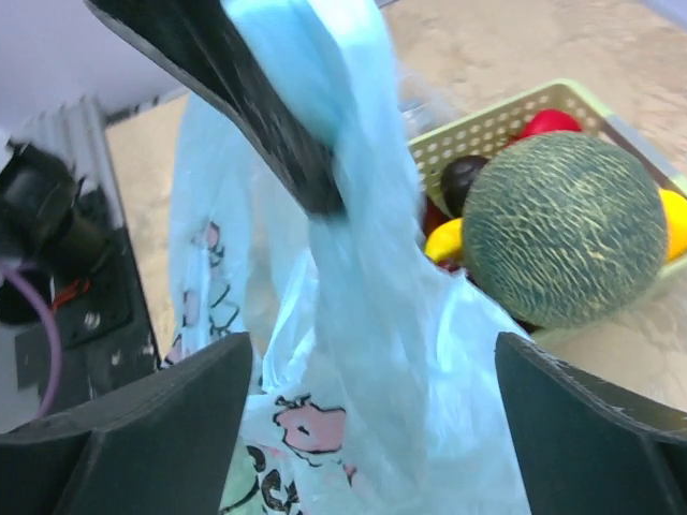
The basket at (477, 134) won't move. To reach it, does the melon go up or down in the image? Up
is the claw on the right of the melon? No
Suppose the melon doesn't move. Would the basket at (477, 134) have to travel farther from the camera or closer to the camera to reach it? Closer
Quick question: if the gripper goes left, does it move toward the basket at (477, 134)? No
